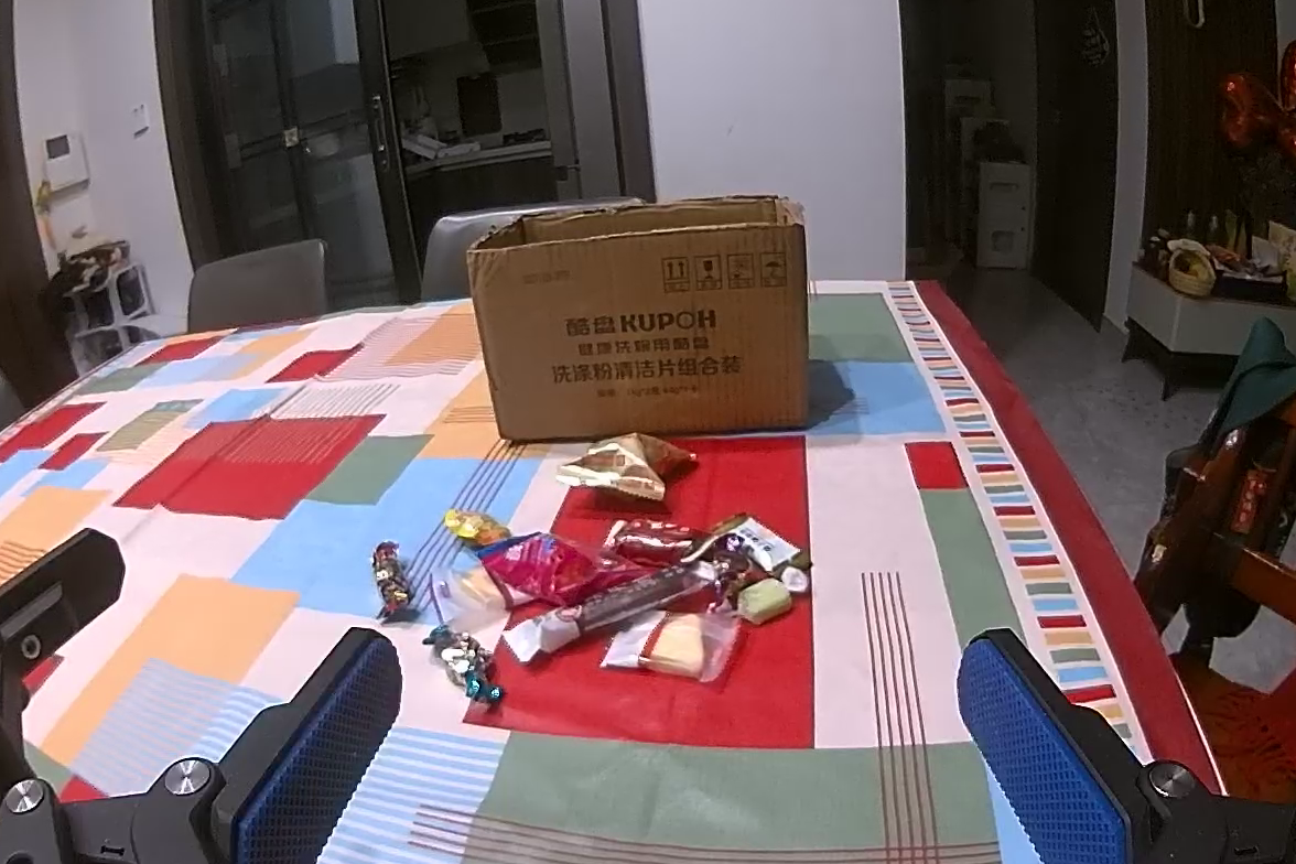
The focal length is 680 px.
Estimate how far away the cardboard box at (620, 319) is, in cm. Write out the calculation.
True size ≈ 22.8 cm
Edge pixels: (480, 328), (805, 309)
Size in the image = √((805 − 480)² + (328 − 309)²) = 326 px
Distance from the camera = focal length × true size / size in the image = 680 × 22.8 / 326 = 47.6 cm
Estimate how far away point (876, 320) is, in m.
0.697
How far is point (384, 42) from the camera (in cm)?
151.6
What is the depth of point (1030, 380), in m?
2.155
